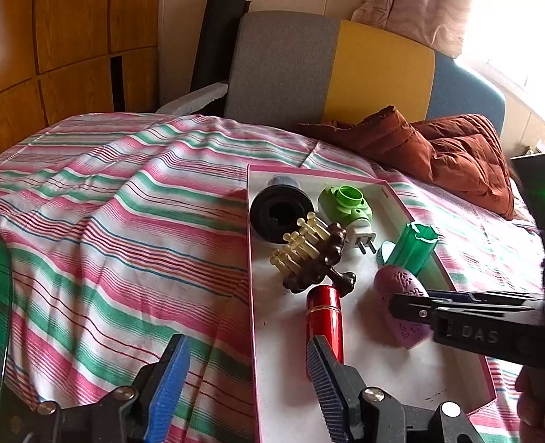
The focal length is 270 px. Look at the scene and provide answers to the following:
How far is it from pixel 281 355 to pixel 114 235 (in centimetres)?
20.4

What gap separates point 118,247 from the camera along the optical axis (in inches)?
9.36

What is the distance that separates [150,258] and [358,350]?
0.645 ft

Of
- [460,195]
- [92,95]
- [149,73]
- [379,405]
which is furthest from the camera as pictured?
[149,73]

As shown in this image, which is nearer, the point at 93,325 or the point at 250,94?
the point at 93,325

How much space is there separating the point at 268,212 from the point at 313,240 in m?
0.067

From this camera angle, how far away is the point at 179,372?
90mm

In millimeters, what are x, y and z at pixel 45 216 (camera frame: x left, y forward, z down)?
(288, 263, -20)

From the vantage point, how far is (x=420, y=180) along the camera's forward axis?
46.9 cm

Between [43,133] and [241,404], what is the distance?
0.775 meters

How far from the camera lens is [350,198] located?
0.270 meters

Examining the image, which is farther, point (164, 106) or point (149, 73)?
point (149, 73)

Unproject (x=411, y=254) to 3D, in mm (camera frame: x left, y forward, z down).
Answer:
(-126, 224, 25)

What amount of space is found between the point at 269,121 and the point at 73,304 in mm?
981

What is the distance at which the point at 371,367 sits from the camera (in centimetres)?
17.2

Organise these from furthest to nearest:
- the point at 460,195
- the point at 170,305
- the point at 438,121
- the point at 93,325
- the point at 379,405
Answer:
the point at 438,121, the point at 460,195, the point at 170,305, the point at 93,325, the point at 379,405

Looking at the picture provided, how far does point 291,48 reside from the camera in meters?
0.886

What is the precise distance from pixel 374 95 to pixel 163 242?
0.944 m

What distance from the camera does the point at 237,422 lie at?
0.131 metres

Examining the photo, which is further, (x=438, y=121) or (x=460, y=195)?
(x=438, y=121)

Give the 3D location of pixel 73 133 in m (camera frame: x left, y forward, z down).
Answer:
(0.450, 0.494, -0.229)

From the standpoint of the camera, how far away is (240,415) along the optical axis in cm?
13.5

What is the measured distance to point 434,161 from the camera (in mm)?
463
